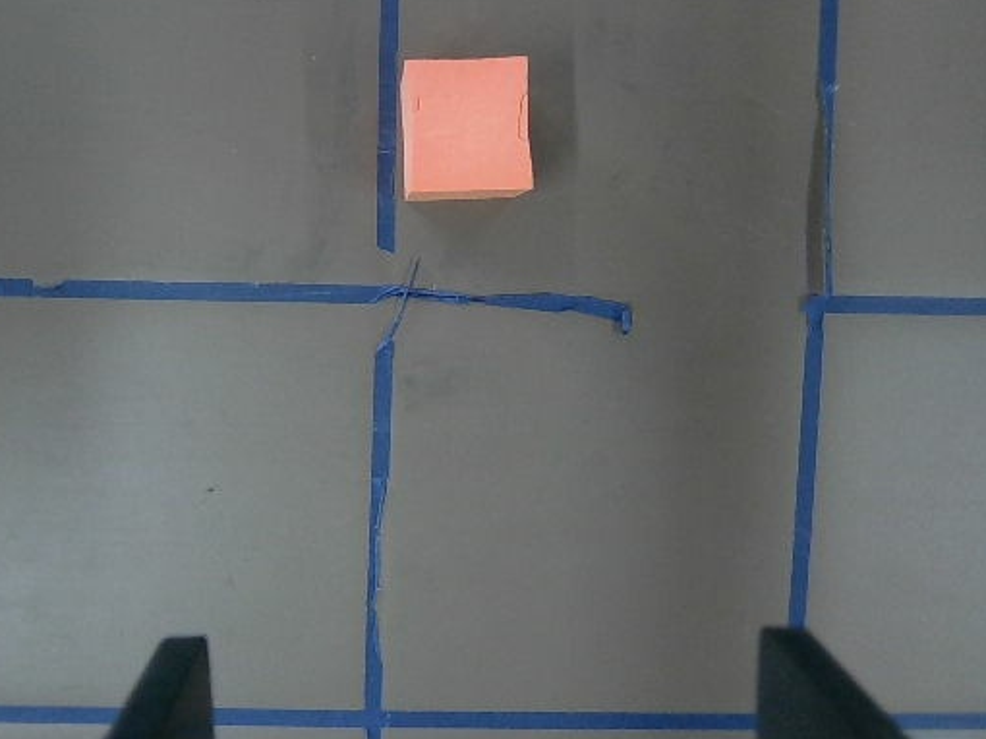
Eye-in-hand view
Give the straight-line distance between the orange block and the tool tip. Reply in plain English. Answer: roughly 12.4 in
